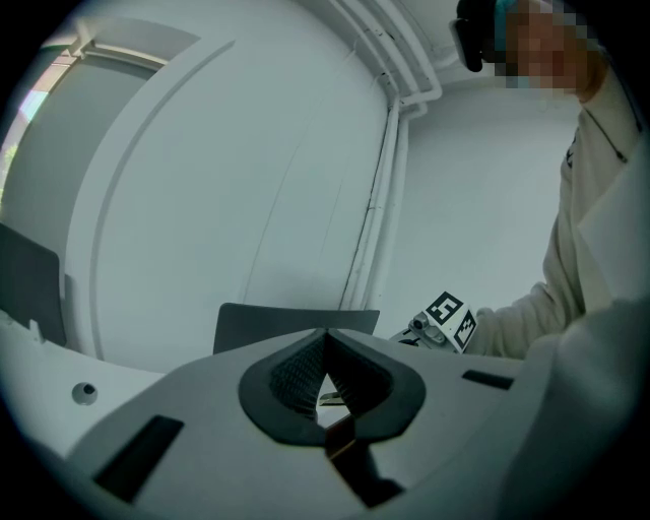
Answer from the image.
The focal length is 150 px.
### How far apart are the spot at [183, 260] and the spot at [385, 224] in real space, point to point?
102.1 cm

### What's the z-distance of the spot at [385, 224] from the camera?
95.2 cm

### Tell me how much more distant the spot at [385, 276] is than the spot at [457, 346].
72.9 cm

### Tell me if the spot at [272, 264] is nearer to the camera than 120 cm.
yep

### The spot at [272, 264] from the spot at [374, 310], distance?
61.2 cm

